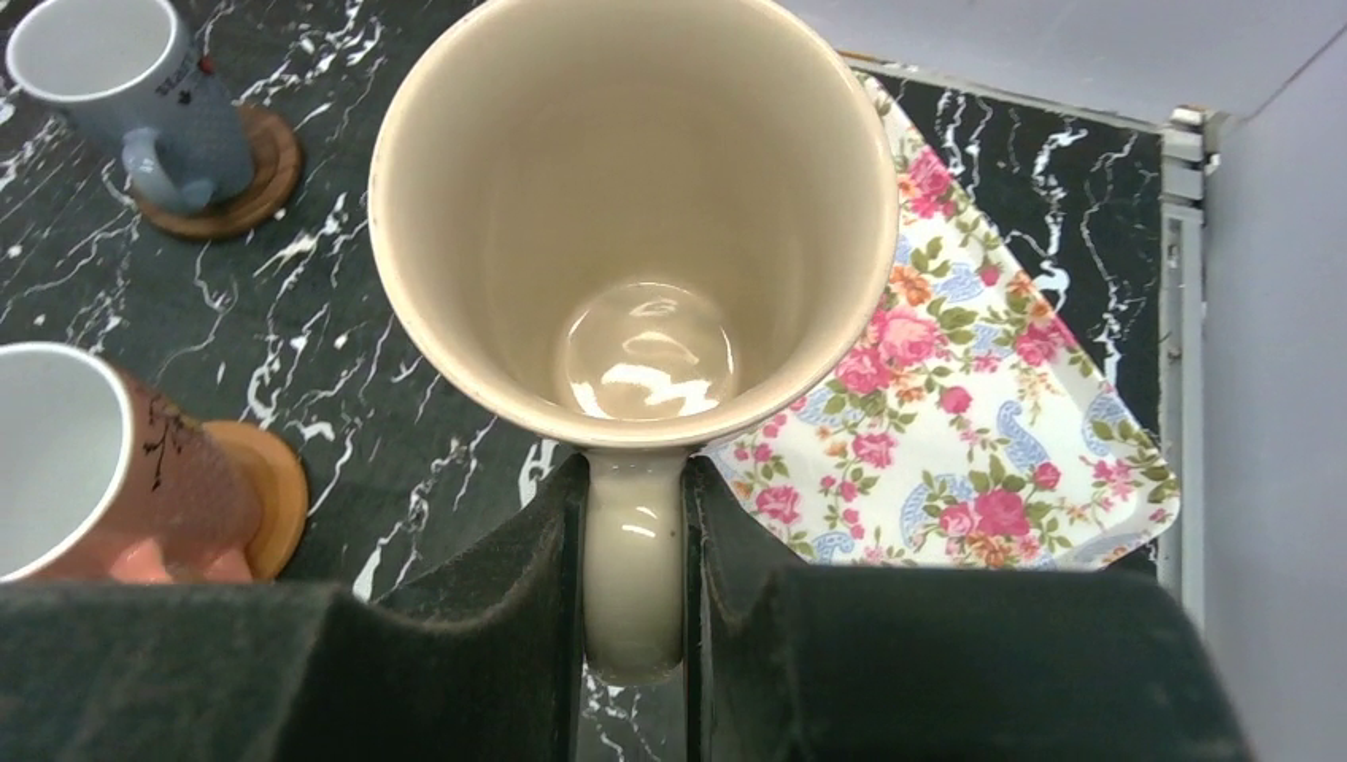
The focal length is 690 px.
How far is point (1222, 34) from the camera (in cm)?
37.6
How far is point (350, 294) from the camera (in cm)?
35.7
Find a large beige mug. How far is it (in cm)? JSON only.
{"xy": [632, 189], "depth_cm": 16.1}
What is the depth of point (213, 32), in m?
0.423
